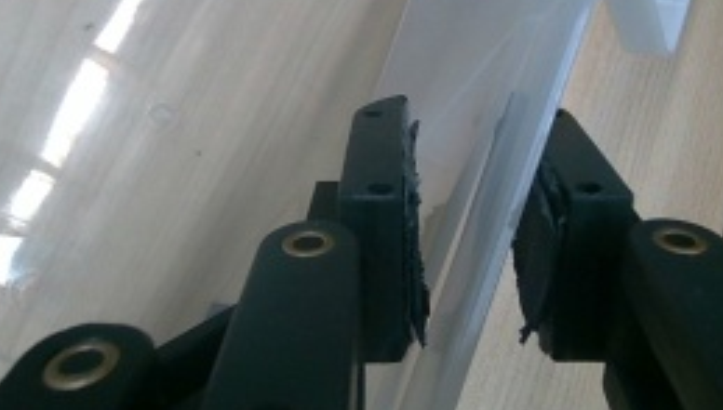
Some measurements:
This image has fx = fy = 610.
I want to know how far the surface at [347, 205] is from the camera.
Approx. 76 millimetres.
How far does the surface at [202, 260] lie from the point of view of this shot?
Approx. 168 millimetres.
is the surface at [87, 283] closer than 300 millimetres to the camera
Yep.
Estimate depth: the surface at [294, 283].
Approx. 67 millimetres.
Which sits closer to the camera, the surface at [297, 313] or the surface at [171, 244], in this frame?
The surface at [297, 313].
